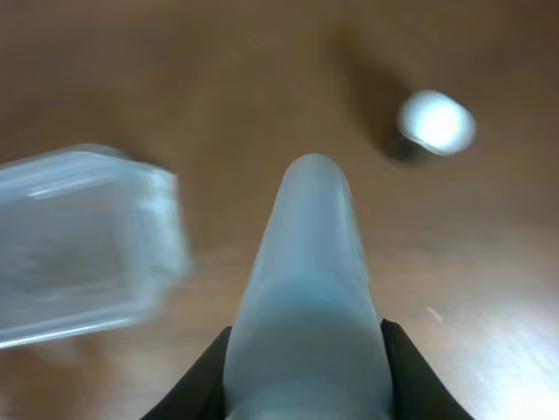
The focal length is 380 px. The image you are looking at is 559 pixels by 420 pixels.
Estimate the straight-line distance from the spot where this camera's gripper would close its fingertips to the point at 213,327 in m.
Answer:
0.303

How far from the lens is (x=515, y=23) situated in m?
0.308

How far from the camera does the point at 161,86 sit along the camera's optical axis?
36.7 cm

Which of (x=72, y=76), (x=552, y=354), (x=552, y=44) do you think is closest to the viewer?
(x=552, y=44)

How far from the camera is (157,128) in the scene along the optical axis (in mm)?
371

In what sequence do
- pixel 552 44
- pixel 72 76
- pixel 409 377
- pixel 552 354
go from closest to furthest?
pixel 409 377 < pixel 552 44 < pixel 552 354 < pixel 72 76

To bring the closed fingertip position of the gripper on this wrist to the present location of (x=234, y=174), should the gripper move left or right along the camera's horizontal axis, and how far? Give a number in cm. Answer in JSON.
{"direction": "left", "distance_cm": 4.5}

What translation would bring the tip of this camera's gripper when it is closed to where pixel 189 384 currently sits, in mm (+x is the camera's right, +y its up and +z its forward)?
(-19, 4, -28)

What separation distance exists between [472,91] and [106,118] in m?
0.344

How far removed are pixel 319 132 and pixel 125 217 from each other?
21.1 cm

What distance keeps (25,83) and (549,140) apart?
50.2cm

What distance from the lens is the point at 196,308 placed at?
38.0 centimetres

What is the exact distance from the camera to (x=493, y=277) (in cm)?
32.8

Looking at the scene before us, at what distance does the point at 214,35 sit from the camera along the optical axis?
0.354m

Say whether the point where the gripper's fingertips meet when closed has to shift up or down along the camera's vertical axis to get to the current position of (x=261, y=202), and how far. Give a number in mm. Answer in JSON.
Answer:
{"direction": "up", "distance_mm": 42}

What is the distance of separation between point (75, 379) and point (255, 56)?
385 mm

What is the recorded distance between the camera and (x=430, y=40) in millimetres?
321

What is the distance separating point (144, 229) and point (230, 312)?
0.118 meters

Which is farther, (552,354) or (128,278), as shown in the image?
(128,278)

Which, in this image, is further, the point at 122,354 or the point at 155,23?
the point at 122,354

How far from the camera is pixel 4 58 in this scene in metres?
0.395

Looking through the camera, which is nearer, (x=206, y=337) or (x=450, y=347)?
(x=450, y=347)

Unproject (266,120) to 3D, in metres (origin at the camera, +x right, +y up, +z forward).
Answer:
(-0.012, 0.083, 0.352)

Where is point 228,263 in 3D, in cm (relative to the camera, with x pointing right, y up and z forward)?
(-4.9, -5.2, 37.0)

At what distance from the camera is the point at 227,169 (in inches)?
14.27

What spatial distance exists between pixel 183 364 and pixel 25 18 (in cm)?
38.5

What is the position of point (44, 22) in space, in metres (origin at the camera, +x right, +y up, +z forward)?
(-0.235, 0.188, 0.384)
